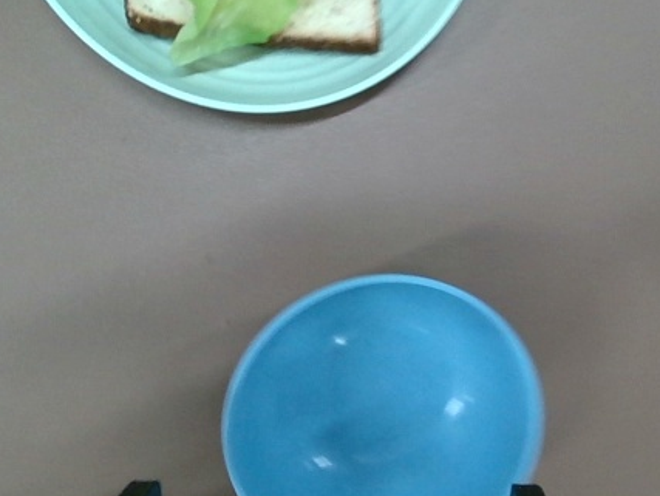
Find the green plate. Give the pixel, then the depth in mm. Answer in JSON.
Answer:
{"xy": [408, 27], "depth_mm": 263}

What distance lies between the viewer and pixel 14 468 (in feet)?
0.958

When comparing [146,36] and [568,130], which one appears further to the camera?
[568,130]

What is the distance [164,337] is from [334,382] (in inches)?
3.27

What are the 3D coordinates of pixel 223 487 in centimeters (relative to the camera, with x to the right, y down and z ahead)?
(-5.3, 12.0, 29.9)

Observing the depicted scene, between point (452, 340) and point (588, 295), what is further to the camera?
point (588, 295)

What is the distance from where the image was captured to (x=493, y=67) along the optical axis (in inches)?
11.00

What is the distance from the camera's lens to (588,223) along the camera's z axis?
291mm

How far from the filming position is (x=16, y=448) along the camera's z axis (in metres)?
0.291

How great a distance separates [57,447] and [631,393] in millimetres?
291

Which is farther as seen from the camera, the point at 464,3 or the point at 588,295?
the point at 588,295

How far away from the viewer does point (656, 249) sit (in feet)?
0.967

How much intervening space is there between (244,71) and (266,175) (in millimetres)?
46

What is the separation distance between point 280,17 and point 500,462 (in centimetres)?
21.4

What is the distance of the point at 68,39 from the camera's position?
0.268 m

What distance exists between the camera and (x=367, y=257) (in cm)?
28.8

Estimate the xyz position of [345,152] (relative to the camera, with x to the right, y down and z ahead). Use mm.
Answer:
(8, -44, 281)

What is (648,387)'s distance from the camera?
0.999ft
